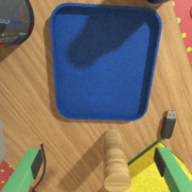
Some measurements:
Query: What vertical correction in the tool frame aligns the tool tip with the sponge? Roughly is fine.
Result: 132 mm down
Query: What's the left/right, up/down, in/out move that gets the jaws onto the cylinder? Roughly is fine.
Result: 19 mm to the right / 64 mm down / 60 mm forward
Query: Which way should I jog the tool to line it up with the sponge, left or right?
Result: right
